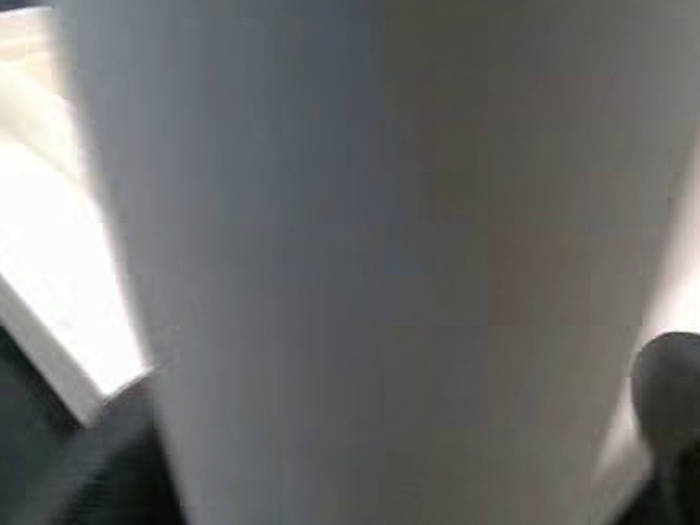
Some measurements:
lens-to-spot at x=687, y=368 distance (centimetres): 8
distance between the spot at x=687, y=368 and the spot at x=631, y=90 (centimetres): 5
depth of the spot at x=153, y=42 (centimetres): 5
